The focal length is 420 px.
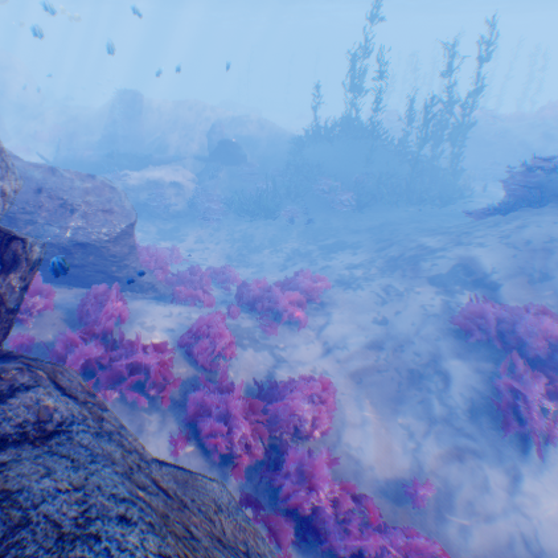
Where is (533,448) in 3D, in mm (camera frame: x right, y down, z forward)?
(3791, 2515, 7330)

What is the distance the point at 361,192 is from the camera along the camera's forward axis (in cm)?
1982

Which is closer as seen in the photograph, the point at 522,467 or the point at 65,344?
the point at 65,344

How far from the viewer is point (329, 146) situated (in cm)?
2128

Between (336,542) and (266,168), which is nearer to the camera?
(336,542)

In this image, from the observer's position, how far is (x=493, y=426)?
7.98 meters

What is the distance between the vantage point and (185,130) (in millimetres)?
22026

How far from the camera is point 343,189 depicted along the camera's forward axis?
2003 cm

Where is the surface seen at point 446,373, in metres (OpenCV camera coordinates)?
(3.09, 1.72, 8.75)

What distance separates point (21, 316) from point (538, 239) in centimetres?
1159

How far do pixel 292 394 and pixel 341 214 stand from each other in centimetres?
1232

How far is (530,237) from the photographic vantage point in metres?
11.3

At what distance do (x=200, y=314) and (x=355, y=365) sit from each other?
355cm

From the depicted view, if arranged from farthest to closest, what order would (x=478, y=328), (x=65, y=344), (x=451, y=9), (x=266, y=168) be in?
(x=451, y=9) → (x=266, y=168) → (x=478, y=328) → (x=65, y=344)

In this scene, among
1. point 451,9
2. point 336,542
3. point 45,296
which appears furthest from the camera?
point 451,9

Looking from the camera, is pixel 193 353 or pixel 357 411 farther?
pixel 357 411

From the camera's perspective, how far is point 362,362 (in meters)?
9.33

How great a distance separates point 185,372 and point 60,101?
6088 cm

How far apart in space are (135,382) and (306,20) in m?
76.7

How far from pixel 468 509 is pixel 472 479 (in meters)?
0.51

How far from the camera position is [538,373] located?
27.0 feet

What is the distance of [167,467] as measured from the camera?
448 cm

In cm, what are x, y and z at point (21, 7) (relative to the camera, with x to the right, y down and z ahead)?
(-3500, -3707, 5011)
